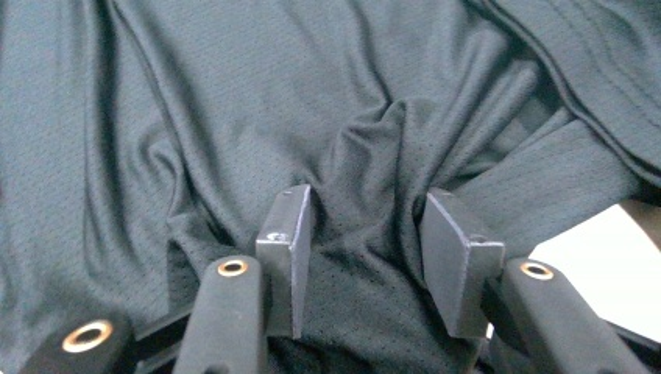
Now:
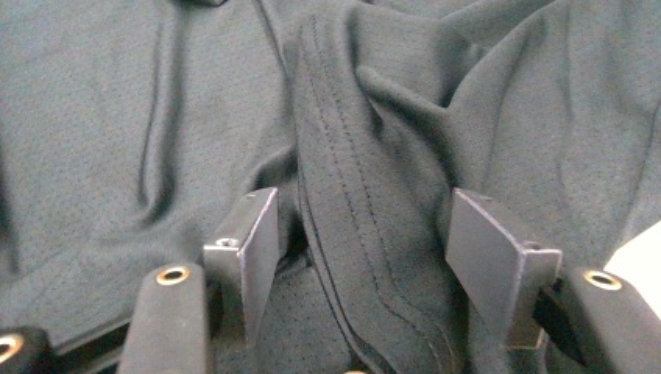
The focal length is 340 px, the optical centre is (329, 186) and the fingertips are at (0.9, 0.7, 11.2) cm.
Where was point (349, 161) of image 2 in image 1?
[228, 130]
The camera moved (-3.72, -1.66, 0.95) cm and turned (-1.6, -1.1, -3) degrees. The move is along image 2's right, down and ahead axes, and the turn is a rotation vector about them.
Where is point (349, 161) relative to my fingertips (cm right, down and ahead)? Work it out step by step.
Same point in image 1: (228, 130)
Lens distortion: small
Corrected for the turn = (228, 130) rotated by (1.6, 1.1, 3) degrees = (238, 115)
Shift in x = 238 - 349 = -111 px
Pixels from centre = 238 - 329 = -91 px
Depth = (focal length * move right - pixels from centre * move ahead) / shift = (340 * (-3.72) - (-91) * 0.95) / (-111) = (-1264.8 - (-86.45)) / (-111) = -1178.35 / (-111) = 10.6 cm
Right of the camera = (x - centre x) * depth / focal length = (349 - 329) * 10.6 / 340 = 0.6 cm
Down from the camera = (y - centre y) * depth / focal length = (161 - 186) * 10.6 / 340 = -0.8 cm
From the fingertips = (right, down, depth) - fingertips = (0.6, -0.8, 10.6) - (0.9, 0.7, 11.2) = (-0.3, -1.5, -0.6) cm
If I closed now, would that point be between the fingertips? maybe
